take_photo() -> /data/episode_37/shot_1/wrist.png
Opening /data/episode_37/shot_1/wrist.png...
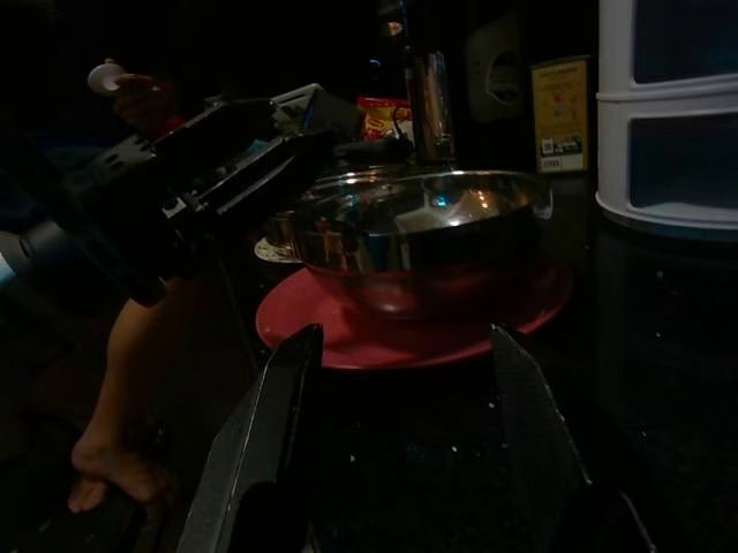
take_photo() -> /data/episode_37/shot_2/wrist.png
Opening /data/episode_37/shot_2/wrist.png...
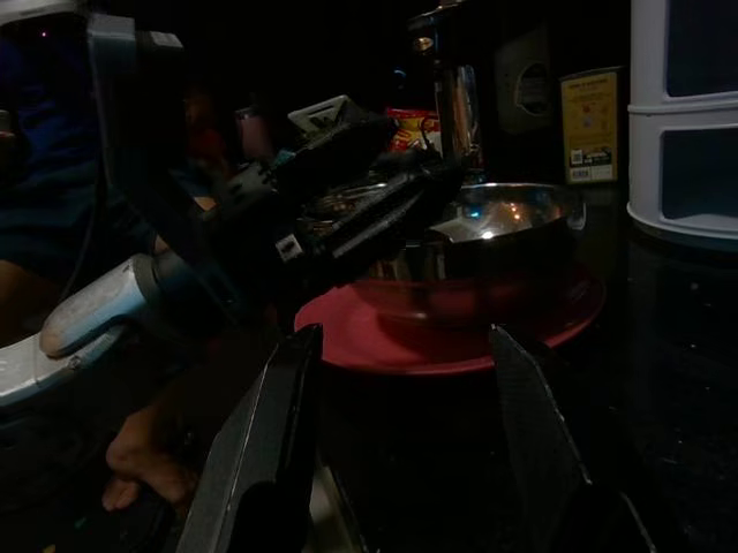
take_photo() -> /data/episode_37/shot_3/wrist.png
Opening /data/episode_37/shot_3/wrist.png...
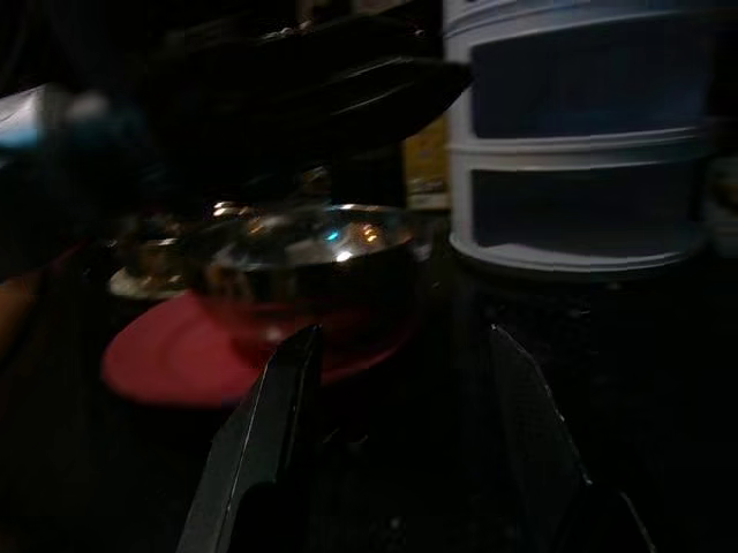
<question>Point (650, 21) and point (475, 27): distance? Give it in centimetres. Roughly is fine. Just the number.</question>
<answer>13</answer>
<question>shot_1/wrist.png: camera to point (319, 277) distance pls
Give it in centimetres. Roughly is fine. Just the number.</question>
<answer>28</answer>
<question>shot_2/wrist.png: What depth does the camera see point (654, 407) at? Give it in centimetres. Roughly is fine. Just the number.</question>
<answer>21</answer>
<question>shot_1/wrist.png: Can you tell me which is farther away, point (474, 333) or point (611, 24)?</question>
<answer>point (611, 24)</answer>
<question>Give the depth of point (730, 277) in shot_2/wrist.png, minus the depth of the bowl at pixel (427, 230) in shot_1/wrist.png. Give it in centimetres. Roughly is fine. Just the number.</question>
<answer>8</answer>
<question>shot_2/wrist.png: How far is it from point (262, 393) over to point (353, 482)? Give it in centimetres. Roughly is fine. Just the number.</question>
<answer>14</answer>
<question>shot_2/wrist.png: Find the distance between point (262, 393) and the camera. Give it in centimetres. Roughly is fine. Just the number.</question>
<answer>8</answer>
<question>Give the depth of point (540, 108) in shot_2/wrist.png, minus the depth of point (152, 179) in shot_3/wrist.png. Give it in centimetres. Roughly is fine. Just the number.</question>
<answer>45</answer>
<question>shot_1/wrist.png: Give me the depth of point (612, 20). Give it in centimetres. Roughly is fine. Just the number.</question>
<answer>37</answer>
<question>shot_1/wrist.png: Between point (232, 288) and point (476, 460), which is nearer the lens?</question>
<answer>point (476, 460)</answer>
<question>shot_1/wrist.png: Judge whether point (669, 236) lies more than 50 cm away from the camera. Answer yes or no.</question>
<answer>no</answer>
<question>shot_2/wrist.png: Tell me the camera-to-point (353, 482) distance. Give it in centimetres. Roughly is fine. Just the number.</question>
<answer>20</answer>
